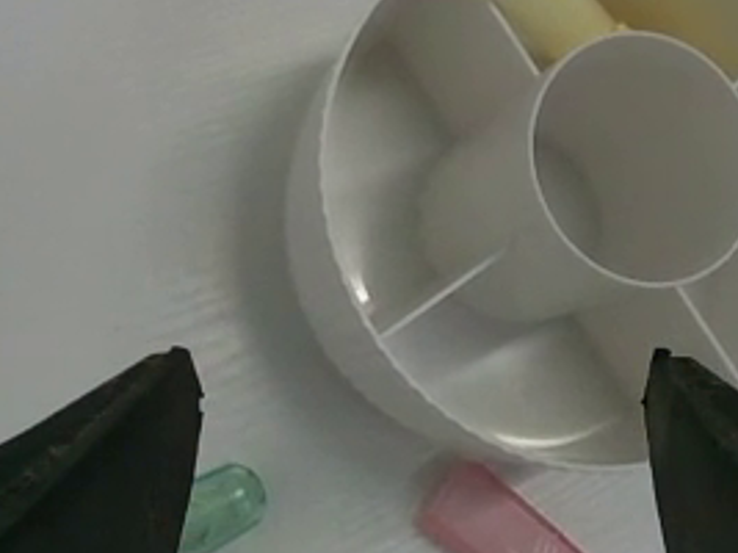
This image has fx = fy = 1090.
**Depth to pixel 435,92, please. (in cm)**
33.1

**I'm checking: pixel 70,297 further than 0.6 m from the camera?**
No

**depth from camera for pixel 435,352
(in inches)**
12.9

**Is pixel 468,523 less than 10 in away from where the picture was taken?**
No

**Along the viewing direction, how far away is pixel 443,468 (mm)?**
350

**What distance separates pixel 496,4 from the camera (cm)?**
27.5

